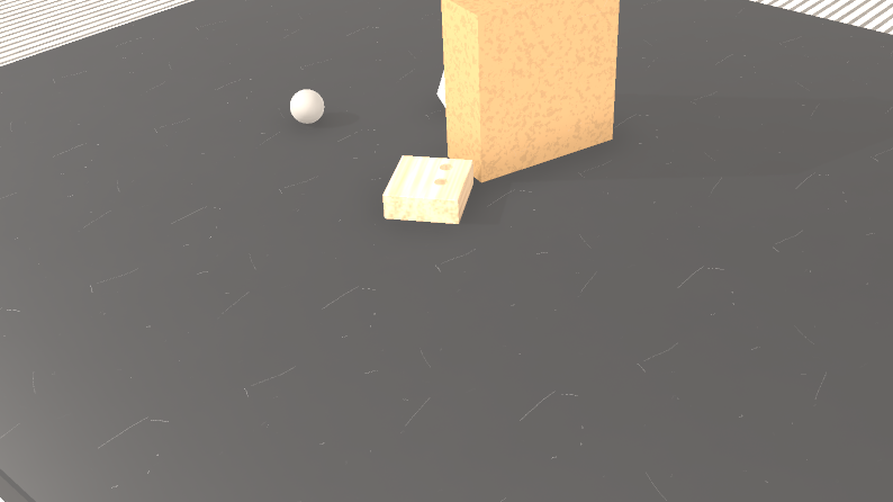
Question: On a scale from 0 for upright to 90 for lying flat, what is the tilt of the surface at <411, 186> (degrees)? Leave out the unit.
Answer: 90

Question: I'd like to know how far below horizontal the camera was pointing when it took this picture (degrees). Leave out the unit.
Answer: 33

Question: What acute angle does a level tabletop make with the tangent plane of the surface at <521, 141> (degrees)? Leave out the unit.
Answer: 90

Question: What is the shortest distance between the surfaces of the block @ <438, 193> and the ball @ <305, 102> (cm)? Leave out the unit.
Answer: 12.1

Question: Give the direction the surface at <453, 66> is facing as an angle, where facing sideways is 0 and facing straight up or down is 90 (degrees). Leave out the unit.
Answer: 0

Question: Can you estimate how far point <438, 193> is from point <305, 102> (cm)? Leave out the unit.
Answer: 19.1

